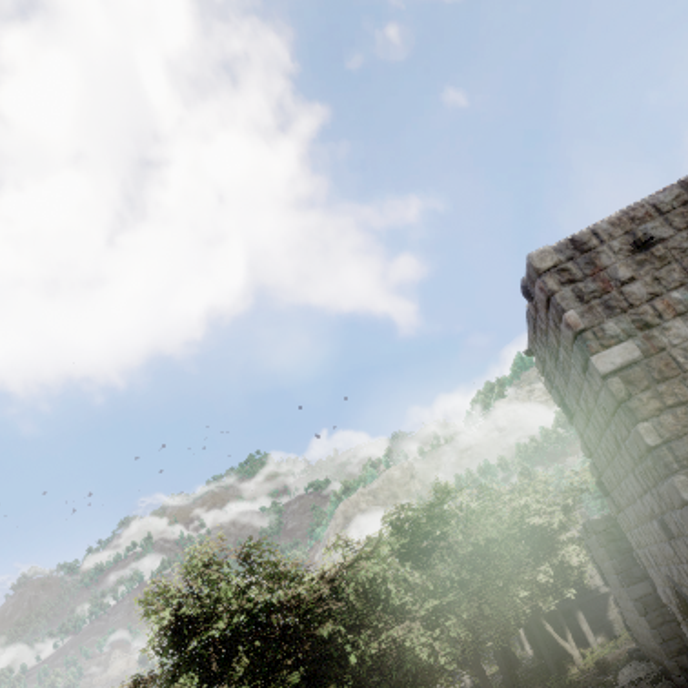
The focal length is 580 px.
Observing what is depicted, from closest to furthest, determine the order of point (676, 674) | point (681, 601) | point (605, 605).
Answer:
point (681, 601) < point (676, 674) < point (605, 605)

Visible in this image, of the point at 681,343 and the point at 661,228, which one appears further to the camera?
the point at 661,228

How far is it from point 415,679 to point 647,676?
47.9ft

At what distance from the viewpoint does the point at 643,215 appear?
9.88 m

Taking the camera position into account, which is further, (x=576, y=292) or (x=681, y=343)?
(x=576, y=292)

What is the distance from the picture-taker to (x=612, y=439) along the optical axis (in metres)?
10.4

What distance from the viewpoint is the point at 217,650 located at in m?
8.50

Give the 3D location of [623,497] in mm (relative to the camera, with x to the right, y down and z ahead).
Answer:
(5706, 3187, 11766)

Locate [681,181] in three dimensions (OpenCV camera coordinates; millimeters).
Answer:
(5630, -2677, 9927)

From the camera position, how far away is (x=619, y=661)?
2104cm

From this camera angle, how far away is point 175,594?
7.69m

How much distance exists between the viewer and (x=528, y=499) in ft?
83.9

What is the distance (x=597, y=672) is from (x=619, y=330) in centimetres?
1984

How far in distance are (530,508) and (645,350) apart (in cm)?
1864

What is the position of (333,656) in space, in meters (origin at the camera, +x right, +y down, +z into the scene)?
(-0.14, 4.18, 7.53)

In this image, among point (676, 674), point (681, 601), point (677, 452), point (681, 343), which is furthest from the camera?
point (676, 674)

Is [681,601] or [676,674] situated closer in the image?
[681,601]

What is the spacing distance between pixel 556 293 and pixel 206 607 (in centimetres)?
727

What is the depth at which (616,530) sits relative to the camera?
17607 mm

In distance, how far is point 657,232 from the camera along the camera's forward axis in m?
9.71

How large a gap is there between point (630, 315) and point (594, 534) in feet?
36.7

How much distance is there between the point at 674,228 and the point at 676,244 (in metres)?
0.30

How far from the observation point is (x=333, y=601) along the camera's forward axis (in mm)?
6810
